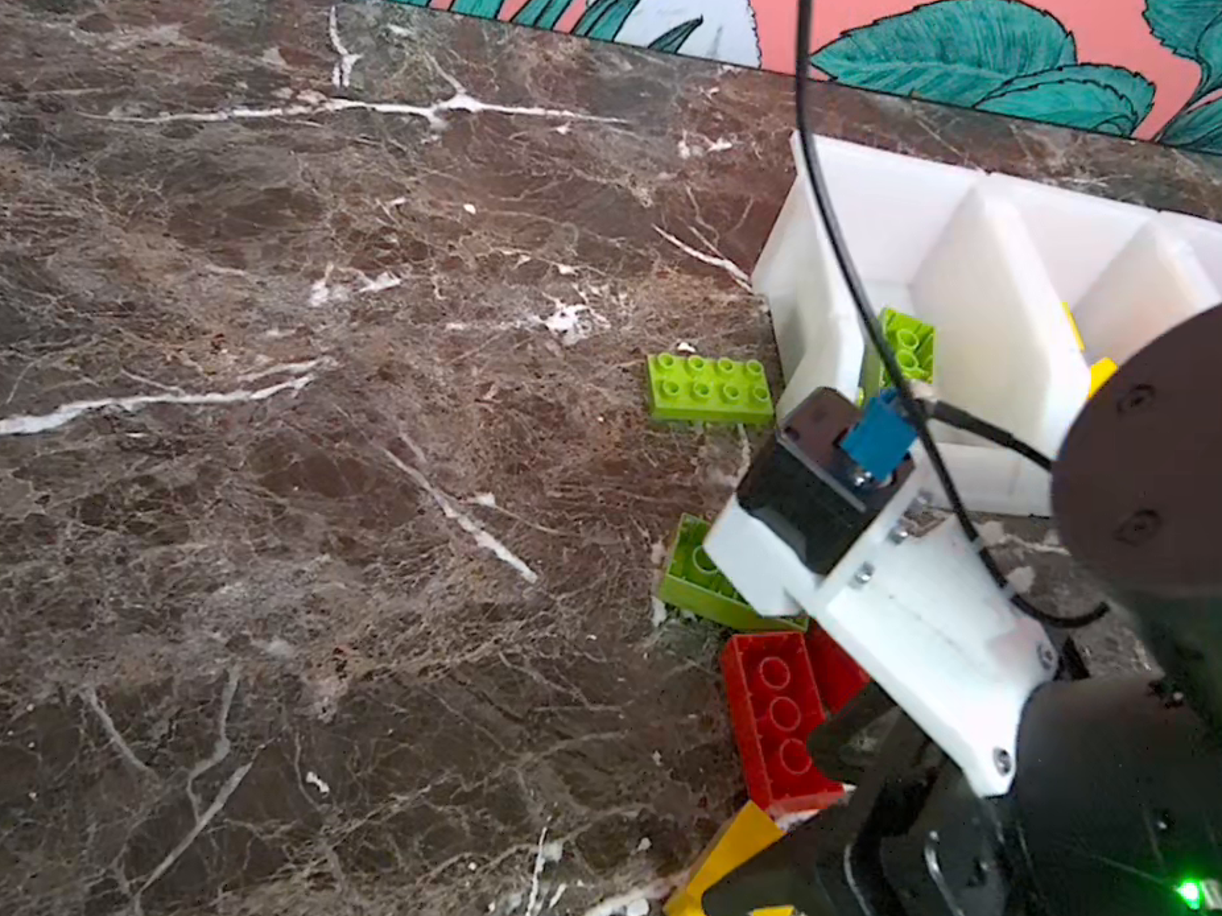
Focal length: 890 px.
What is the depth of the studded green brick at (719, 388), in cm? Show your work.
Actual size: about 6.3 cm
Opposite edges: (650, 386), (770, 391)
Size in the image = sqrt((770 - 650)^2 + (391 - 386)^2) = 120 px
Distance from the camera = focal length * actual size / size in the image = 890 * 6.3 / 120 = 46.7 cm
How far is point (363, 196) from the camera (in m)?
0.463
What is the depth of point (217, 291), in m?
0.404
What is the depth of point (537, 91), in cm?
55.1
